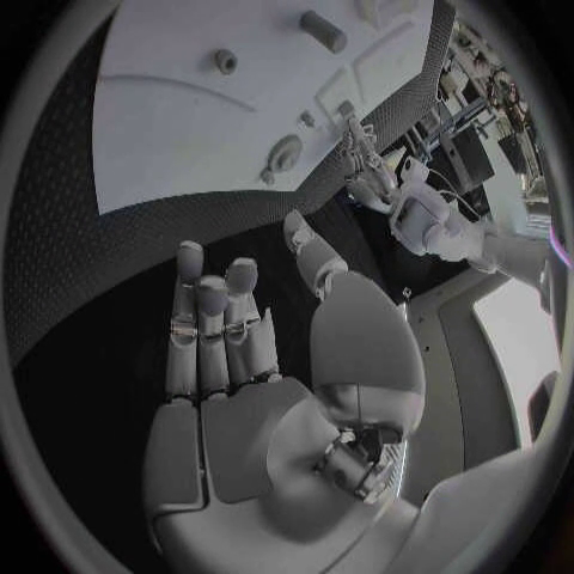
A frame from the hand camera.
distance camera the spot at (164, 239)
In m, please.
0.20 meters

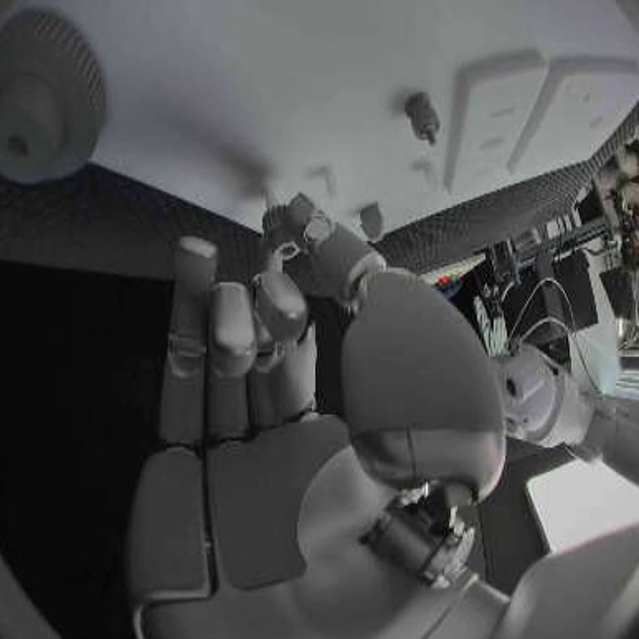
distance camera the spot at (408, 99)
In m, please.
0.08 meters

